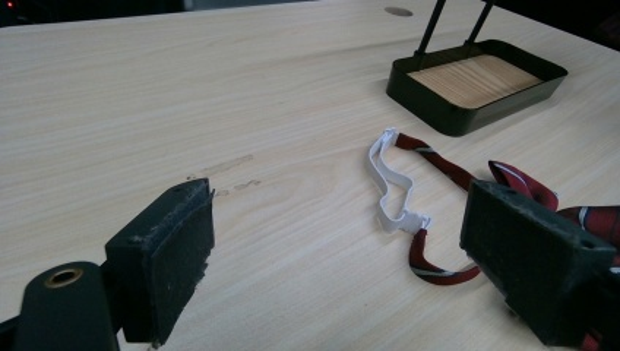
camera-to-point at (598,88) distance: 15.9 inches.
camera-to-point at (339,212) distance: 8.3 inches.
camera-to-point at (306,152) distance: 9.9 inches.
